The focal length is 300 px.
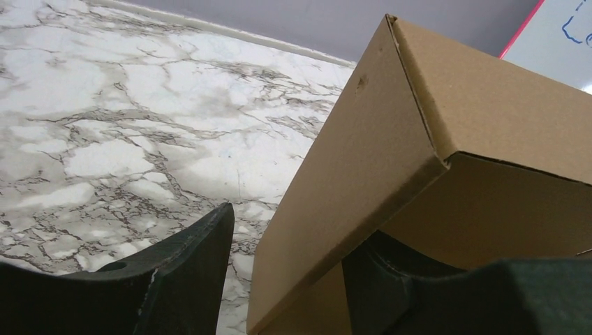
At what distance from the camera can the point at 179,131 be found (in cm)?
28.0

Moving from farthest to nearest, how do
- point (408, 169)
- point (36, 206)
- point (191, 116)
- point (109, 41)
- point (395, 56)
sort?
point (109, 41), point (191, 116), point (36, 206), point (395, 56), point (408, 169)

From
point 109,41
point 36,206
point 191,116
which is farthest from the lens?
point 109,41

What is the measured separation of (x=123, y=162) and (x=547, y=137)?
26.1cm

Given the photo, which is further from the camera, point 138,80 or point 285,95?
point 285,95

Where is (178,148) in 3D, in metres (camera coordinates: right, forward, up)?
(-0.107, 0.267, 0.020)

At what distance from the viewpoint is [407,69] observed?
8.3cm

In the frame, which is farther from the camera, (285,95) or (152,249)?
(285,95)

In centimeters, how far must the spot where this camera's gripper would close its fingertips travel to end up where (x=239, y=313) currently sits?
9.3

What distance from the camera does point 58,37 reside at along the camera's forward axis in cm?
30.9

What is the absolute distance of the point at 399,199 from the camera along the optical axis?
72mm

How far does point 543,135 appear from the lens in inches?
3.21

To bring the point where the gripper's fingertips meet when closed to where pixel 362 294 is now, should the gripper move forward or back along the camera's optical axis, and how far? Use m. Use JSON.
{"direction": "back", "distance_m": 0.058}

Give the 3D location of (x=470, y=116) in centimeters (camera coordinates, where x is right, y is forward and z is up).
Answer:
(4.1, 7.2, 1.3)

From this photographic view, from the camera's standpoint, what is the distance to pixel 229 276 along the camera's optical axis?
209 mm

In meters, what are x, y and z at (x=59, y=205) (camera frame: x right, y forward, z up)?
(-0.162, 0.202, -0.024)

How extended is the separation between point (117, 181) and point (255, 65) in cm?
24.0

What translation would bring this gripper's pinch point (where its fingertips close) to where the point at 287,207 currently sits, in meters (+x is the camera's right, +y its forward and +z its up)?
(0.001, 0.020, -0.002)

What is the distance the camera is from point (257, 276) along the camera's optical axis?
7.69 inches

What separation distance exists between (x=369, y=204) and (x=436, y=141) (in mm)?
26

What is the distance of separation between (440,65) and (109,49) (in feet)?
1.169

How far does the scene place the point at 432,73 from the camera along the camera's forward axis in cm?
8.1

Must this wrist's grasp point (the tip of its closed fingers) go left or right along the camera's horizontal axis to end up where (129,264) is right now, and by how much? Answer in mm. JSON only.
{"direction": "left", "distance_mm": 36}

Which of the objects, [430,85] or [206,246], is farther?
[206,246]

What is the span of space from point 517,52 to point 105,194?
54.8cm

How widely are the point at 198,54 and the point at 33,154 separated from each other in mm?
214

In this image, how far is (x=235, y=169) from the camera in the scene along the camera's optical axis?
10.74 inches
